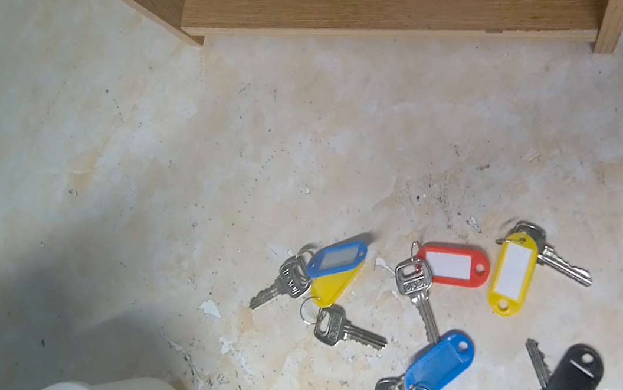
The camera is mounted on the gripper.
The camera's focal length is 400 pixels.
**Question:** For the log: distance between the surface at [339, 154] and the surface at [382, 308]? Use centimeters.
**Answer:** roughly 10.6 cm

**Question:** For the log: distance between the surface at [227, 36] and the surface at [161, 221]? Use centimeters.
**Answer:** roughly 15.1 cm

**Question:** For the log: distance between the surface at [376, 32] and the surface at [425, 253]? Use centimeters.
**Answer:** roughly 14.1 cm

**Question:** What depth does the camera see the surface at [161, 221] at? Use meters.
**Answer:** It's roughly 0.364 m from the lens.

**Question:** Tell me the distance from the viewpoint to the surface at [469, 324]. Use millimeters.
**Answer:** Maybe 227 mm.

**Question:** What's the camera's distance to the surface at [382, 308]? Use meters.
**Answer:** The camera is 0.257 m from the surface at [382, 308].

